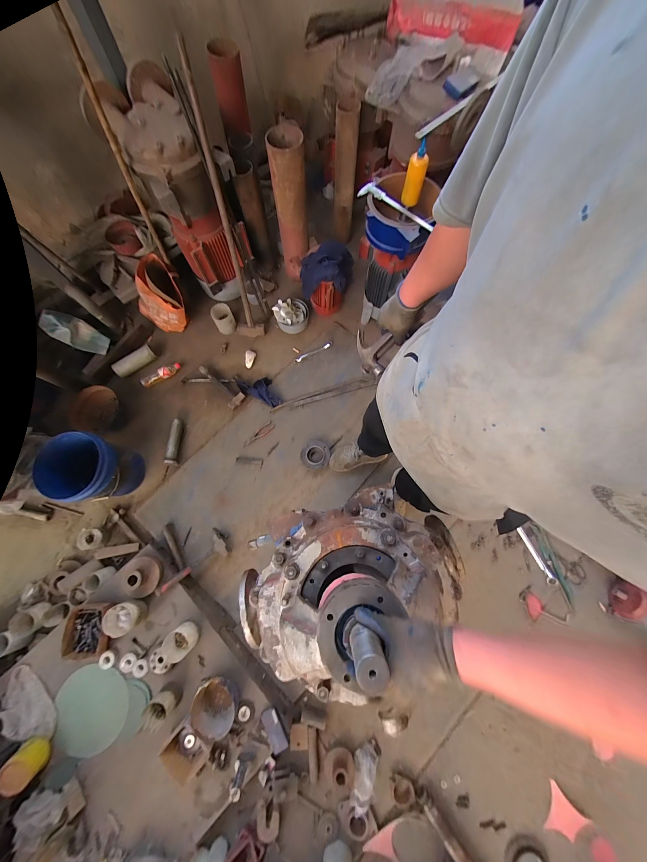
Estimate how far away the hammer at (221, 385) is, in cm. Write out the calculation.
Edge pixels: (202, 365), (239, 406)
Actual span across the view ≈ 30.3 cm
Apparent span = √((239 - 202)² + (406 - 365)²) = 55 px
Focal length ≈ 280 px
Distance from the camera = focal length · actual span / apparent span = 280 · 30.3 / 55 = 154.3 cm
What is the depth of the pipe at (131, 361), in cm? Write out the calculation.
Edge pixels: (115, 373), (152, 350)
Actual span across the view ≈ 24.3 cm
Apparent span = √((152 - 115)² + (373 - 350)²) = 44 px
Distance from the camera = focal length · actual span / apparent span = 280 · 24.3 / 44 = 154.6 cm
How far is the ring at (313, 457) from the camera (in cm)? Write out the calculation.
Edge pixels: (315, 439), (315, 470)
Actual span across the view ≈ 16.0 cm
Apparent span = 470 - 439 = 31 px
Distance from the camera = focal length · actual span / apparent span = 280 · 16.0 / 31 = 144.5 cm
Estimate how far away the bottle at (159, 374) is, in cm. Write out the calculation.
Edge pixels: (140, 383), (180, 366)
Actual span across the view ≈ 24.0 cm
Apparent span = √((180 - 140)² + (383 - 366)²) = 43 px
Distance from the camera = focal length · actual span / apparent span = 280 · 24.0 / 43 = 156.3 cm
